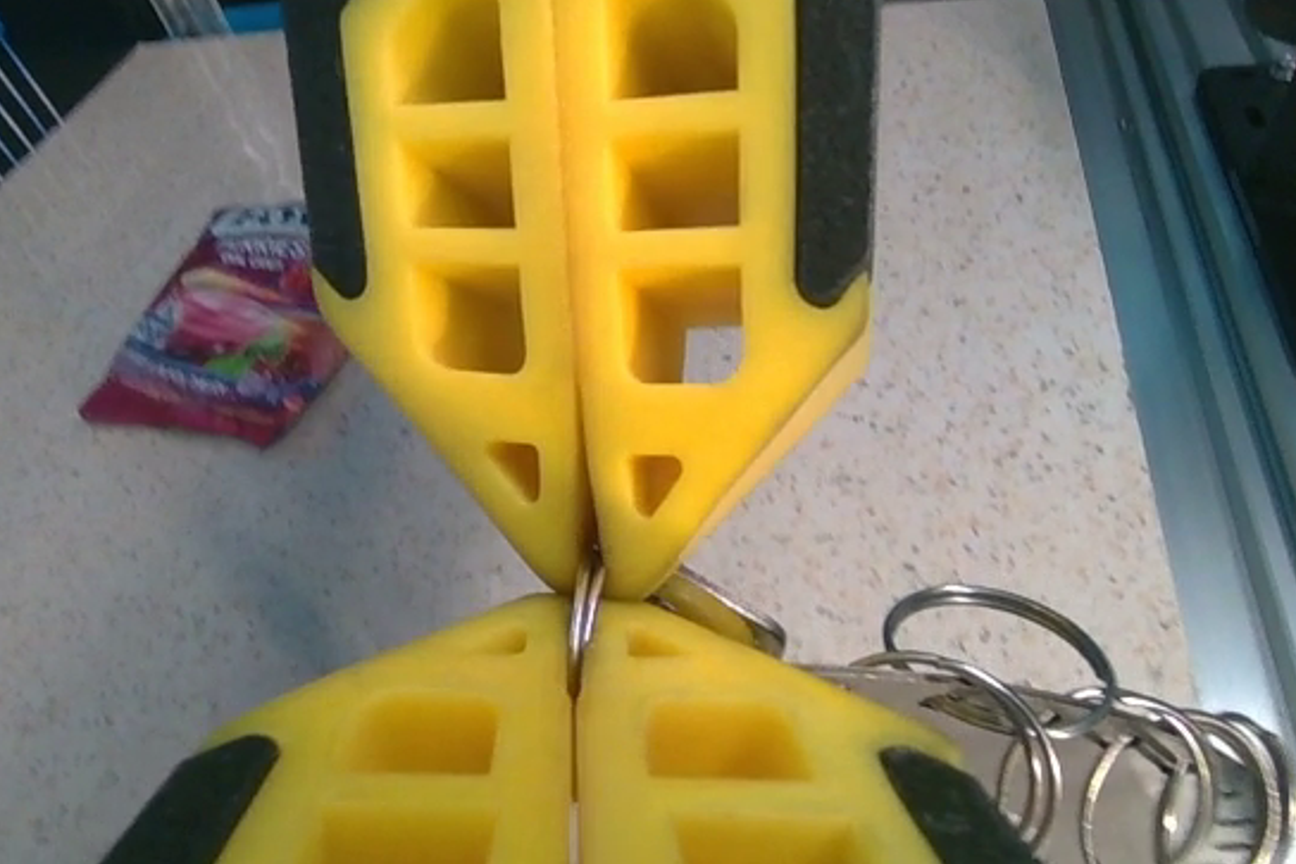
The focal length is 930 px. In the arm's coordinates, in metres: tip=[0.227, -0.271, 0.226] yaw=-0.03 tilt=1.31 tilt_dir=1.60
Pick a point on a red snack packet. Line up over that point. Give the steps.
Red snack packet: at (227, 353)
Spot straight below the gripper: (577, 646)
Error right in the picture ≈ -0.212 m
Error up in the picture ≈ 0.261 m
Picture right, in the arm's axes = (cos(yaw), sin(yaw)) = (cos(-0.03), sin(-0.03)) = (1.000, -0.030)
Picture up, in the arm's axes = (-sin(yaw), cos(yaw)) = (0.030, 1.000)
Move = error right × picture right + error up × picture up = -0.212 × (1.000, -0.030) + 0.261 × (0.030, 1.000) = (-0.204, 0.267) m
New position = tip + move = (0.227, -0.271) + (-0.204, 0.267) = (0.023, -0.004) m
Distance to move = √((-0.204)² + 0.267²) = 0.336 m
Already lined up (within 0.02 m)? 0.336 ≥ 0.02, so no
